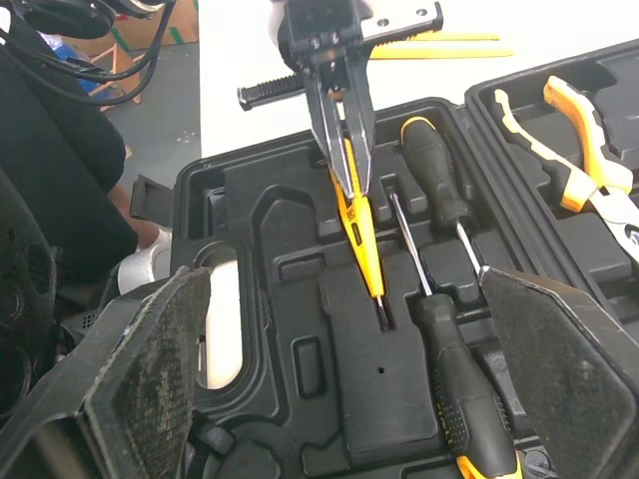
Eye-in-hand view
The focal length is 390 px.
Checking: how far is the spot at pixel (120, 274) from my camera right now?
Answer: approx. 0.424 metres
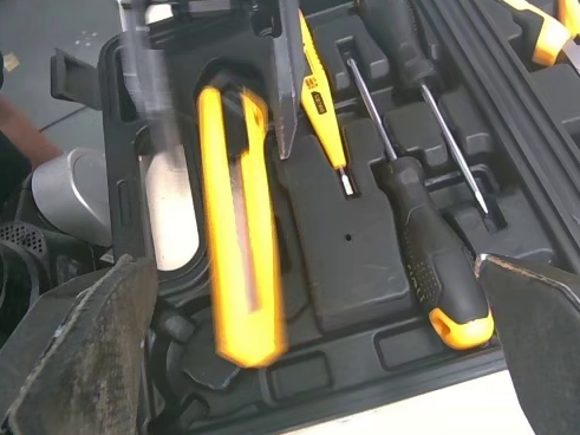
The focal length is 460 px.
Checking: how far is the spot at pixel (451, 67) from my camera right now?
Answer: approx. 0.228 metres
